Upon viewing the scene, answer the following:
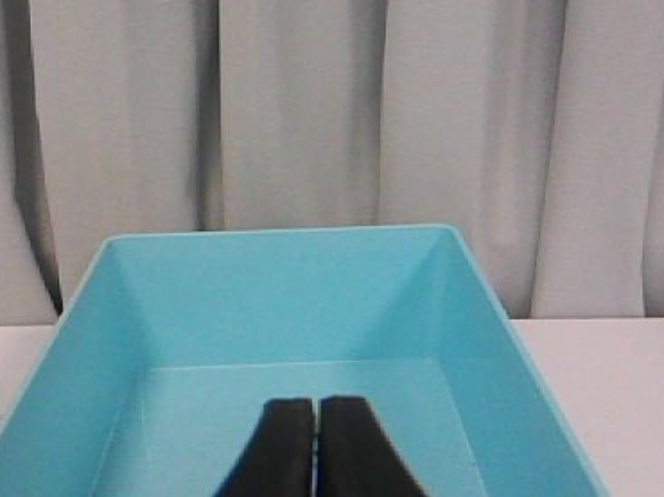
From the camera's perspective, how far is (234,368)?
62.0cm

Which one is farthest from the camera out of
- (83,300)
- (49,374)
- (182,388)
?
(182,388)

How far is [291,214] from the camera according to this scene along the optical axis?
2.112 ft

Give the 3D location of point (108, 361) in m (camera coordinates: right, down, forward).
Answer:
(-0.139, 0.070, 0.546)

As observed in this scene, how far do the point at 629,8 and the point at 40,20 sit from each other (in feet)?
1.263

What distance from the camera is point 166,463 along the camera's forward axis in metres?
0.518

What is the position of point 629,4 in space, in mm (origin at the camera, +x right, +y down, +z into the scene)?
(193, -159, 583)

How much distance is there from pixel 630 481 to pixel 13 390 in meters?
0.404

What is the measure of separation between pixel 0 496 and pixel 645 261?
506 millimetres

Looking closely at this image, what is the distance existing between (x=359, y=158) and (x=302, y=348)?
0.475ft

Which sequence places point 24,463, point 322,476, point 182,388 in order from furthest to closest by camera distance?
1. point 182,388
2. point 24,463
3. point 322,476

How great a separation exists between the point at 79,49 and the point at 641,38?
37.1cm

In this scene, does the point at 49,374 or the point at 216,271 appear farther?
the point at 216,271

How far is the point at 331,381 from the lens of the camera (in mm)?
604

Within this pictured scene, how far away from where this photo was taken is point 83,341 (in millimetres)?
499

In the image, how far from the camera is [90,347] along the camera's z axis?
514 mm

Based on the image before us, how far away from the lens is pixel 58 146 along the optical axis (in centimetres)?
61.5

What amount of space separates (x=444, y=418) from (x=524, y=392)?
146 mm

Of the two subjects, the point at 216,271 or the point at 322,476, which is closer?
the point at 322,476

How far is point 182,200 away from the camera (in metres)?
0.637

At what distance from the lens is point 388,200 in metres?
0.636

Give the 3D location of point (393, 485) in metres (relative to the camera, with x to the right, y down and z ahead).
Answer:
(0.006, 0.024, 0.089)
